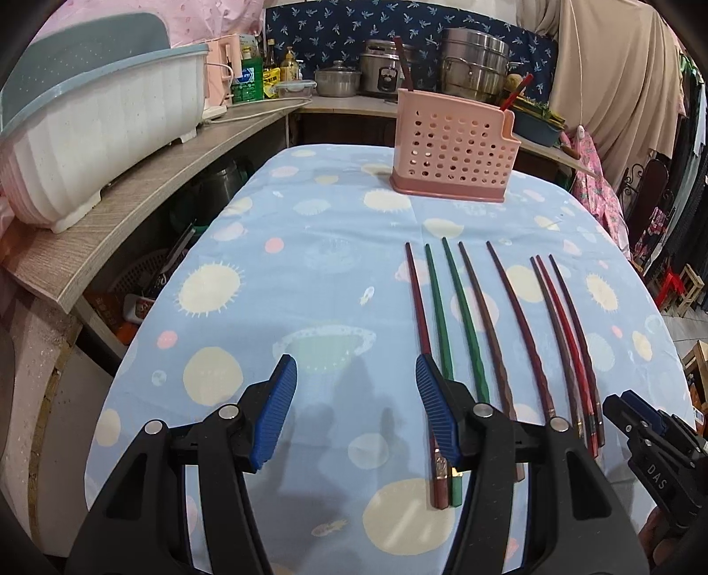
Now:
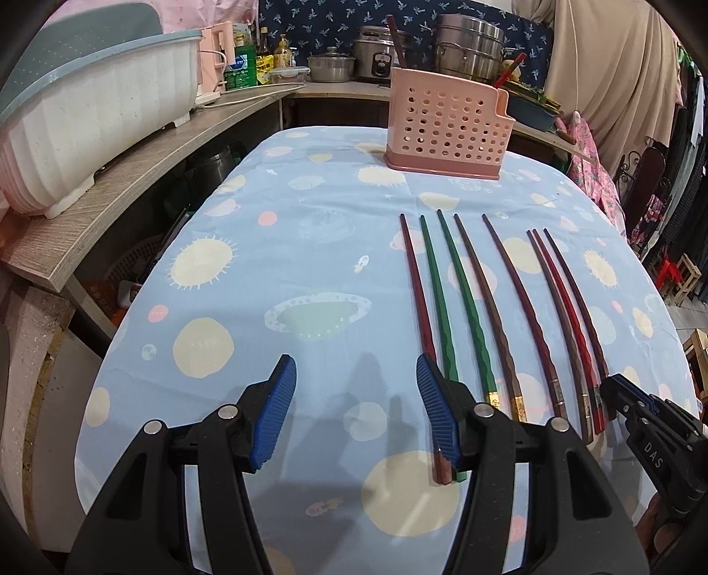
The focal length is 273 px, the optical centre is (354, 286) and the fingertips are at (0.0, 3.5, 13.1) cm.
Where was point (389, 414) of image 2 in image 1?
[390, 443]
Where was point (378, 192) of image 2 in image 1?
[383, 219]
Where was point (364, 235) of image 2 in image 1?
[370, 266]
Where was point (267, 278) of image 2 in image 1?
[274, 309]
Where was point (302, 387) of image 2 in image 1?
[304, 415]
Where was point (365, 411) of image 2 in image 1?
[367, 441]
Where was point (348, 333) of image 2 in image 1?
[353, 365]
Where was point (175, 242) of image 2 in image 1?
[183, 265]
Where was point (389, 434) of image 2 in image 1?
[389, 463]
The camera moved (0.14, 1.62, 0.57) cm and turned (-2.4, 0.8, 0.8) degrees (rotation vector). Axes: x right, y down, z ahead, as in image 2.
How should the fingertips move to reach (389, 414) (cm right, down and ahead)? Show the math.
Same point in image 1: (390, 443)
Lens distortion: too large to triangulate
Estimated depth ≈ 14.5 cm
Right of the camera ≈ 2.0 cm
Down from the camera ≈ 7.4 cm
From the fingertips = (right, down, depth) - fingertips = (2.0, 7.4, 14.5) - (0.0, 3.5, 13.1) = (2.0, 3.9, 1.4) cm
Between the fingers? no
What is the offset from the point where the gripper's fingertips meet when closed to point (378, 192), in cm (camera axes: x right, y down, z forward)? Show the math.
Same point in image 1: (383, 219)
Lens distortion: too large to triangulate
Estimated depth ≈ 30.0 cm
Right of the camera ≈ 2.7 cm
Down from the camera ≈ -10.9 cm
From the fingertips = (right, down, depth) - fingertips = (2.7, -10.9, 30.0) - (0.0, 3.5, 13.1) = (2.7, -14.4, 16.9) cm
Between the fingers? no
